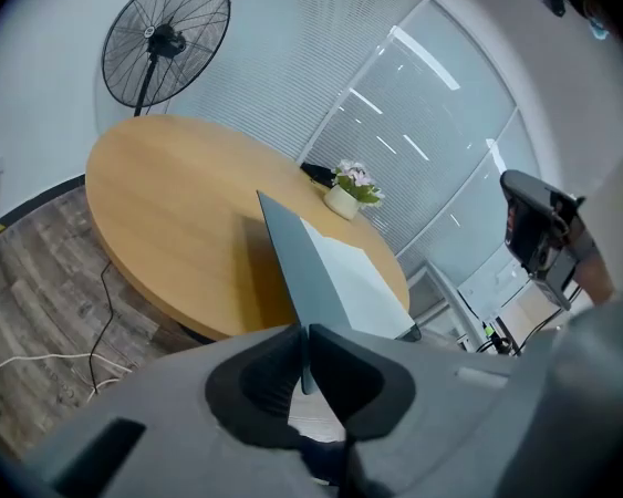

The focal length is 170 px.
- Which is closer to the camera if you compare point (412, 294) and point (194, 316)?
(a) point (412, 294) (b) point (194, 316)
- (b) point (194, 316)
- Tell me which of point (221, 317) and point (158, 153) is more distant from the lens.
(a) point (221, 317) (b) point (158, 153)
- (b) point (158, 153)
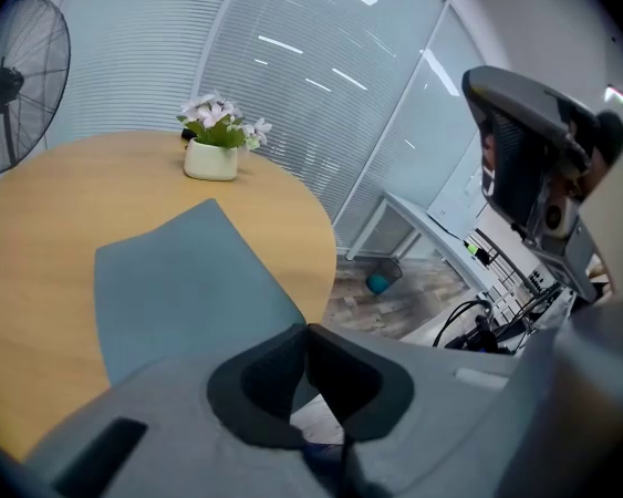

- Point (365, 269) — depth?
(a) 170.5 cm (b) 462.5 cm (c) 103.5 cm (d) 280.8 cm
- (a) 170.5 cm
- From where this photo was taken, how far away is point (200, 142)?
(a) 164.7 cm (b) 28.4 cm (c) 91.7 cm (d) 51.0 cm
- (b) 28.4 cm
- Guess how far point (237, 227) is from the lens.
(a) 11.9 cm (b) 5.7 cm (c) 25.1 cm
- (c) 25.1 cm
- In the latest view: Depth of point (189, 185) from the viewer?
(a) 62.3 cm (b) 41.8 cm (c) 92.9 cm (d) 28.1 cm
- (d) 28.1 cm
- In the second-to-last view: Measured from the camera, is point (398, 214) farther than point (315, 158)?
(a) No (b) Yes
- (b) Yes
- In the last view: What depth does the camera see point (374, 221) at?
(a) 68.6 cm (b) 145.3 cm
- (b) 145.3 cm
